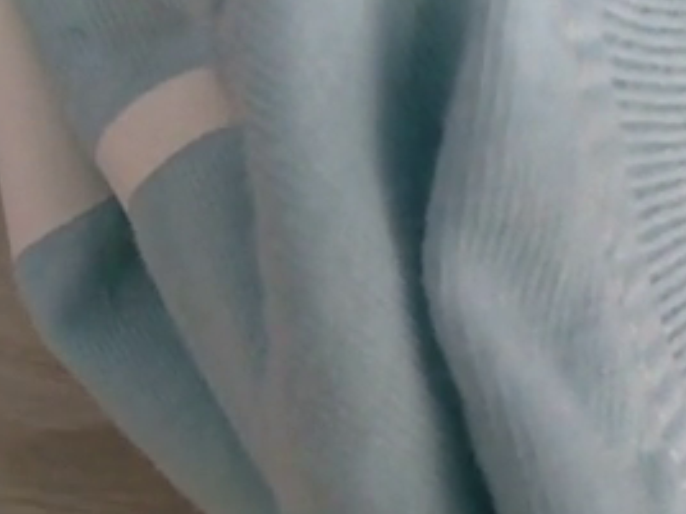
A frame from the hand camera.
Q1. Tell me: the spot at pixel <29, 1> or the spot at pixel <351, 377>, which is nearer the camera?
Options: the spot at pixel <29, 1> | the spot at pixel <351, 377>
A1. the spot at pixel <351, 377>

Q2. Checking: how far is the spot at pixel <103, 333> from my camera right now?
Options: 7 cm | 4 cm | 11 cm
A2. 11 cm

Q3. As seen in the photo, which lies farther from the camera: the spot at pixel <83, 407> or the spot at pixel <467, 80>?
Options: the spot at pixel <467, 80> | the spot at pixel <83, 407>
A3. the spot at pixel <83, 407>

